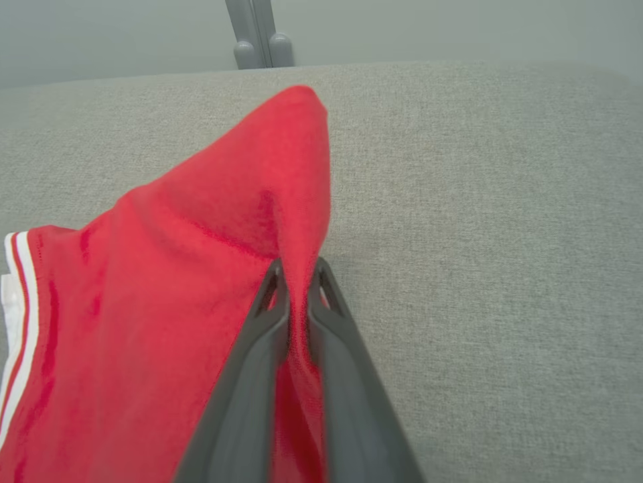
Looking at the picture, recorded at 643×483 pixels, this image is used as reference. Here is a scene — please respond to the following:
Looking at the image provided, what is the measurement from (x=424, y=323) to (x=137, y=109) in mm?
264

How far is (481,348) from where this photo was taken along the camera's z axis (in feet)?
0.57

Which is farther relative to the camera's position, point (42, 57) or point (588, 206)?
point (42, 57)

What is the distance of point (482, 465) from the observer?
6.02 inches

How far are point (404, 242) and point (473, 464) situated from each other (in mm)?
111

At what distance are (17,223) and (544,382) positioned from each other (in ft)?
1.08

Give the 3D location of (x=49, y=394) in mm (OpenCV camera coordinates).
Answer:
(-136, 77, 150)

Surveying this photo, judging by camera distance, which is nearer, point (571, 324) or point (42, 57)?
point (571, 324)

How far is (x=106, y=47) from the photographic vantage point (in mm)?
525

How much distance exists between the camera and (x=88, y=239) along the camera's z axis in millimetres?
183

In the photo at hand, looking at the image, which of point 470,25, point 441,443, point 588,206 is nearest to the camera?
point 441,443

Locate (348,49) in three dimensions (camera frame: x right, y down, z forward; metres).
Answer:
(0.044, -0.308, 0.534)

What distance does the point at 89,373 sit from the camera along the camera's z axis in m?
0.15

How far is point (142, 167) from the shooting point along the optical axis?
226mm

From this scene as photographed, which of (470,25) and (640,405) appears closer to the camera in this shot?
(640,405)

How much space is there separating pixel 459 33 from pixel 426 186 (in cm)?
42.4

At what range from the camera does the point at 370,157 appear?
8.97 inches

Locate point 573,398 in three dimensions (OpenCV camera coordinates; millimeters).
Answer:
(120, 74, 166)

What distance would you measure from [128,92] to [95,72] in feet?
1.39

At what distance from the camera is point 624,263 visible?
199mm

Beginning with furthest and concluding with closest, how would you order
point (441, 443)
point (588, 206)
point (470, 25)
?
point (470, 25)
point (588, 206)
point (441, 443)

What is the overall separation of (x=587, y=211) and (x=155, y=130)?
298 millimetres

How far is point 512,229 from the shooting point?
8.09 inches
